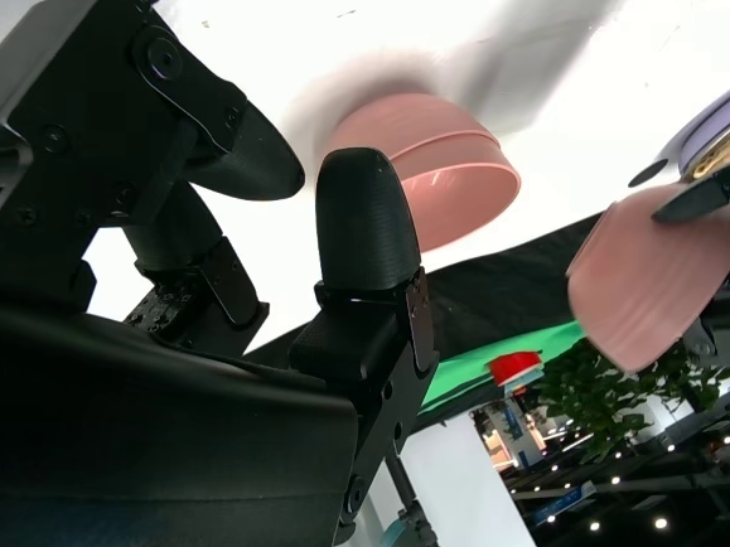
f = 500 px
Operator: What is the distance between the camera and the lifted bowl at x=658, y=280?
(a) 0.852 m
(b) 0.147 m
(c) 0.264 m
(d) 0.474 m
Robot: c
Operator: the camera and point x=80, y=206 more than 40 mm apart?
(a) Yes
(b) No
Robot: a
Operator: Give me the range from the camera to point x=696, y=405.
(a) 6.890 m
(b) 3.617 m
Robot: b
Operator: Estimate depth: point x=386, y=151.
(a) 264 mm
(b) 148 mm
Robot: a
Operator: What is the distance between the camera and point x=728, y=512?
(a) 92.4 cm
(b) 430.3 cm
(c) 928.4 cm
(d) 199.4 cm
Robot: b
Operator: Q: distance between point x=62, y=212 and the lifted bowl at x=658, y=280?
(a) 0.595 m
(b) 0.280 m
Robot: b
